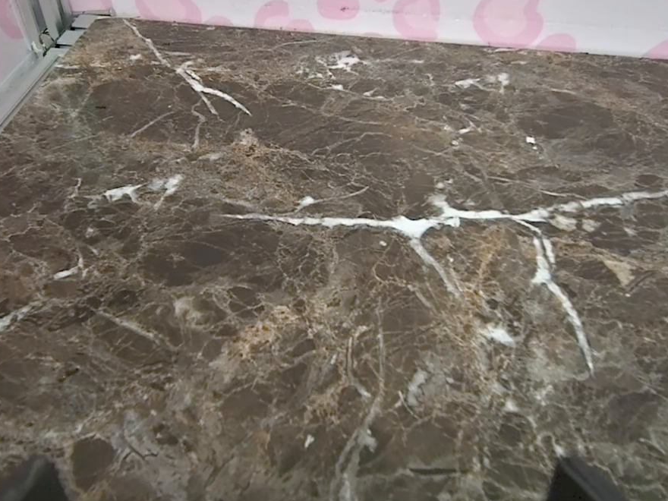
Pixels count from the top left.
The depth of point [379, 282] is 25.2 cm.
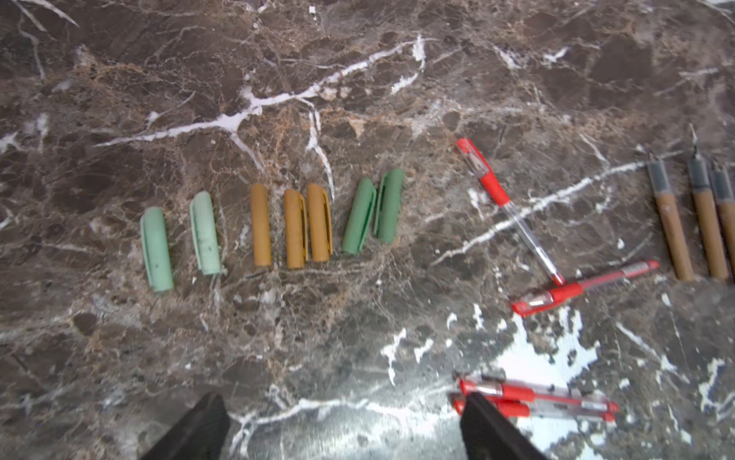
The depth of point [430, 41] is 27.2 cm.
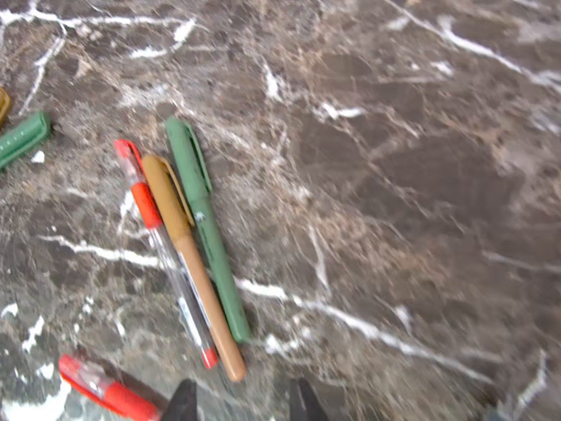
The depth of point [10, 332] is 19.6 cm.
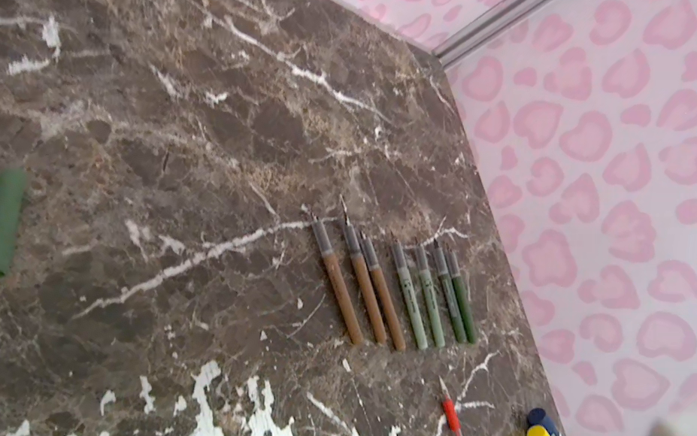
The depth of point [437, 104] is 82.2 cm.
